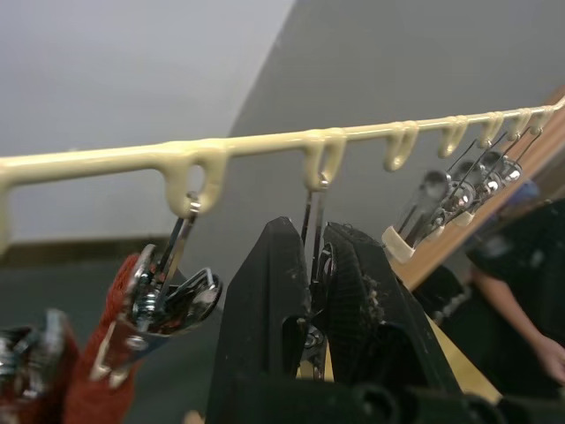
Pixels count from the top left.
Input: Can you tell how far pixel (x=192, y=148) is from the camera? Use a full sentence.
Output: Measured from the camera, pixel (x=192, y=148) is 8.2 centimetres away.
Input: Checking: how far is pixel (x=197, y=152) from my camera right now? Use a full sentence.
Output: Measured from the camera, pixel (x=197, y=152) is 8.2 centimetres away.
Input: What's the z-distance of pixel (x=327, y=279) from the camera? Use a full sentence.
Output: Pixel (x=327, y=279) appears at a camera distance of 8.7 centimetres.
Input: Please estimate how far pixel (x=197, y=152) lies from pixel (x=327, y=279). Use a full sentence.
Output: A string stretched from pixel (x=197, y=152) to pixel (x=327, y=279) would measure 4.5 centimetres.
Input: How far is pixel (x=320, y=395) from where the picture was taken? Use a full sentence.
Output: The z-distance from the camera to pixel (x=320, y=395) is 4.9 centimetres.
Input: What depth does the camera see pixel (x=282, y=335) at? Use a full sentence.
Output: In this image, the depth of pixel (x=282, y=335) is roughly 6.1 centimetres.
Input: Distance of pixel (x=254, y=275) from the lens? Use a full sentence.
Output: The z-distance from the camera to pixel (x=254, y=275) is 7.4 centimetres.
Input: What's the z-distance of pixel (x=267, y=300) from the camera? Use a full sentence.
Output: Pixel (x=267, y=300) has a depth from the camera of 6.6 centimetres.
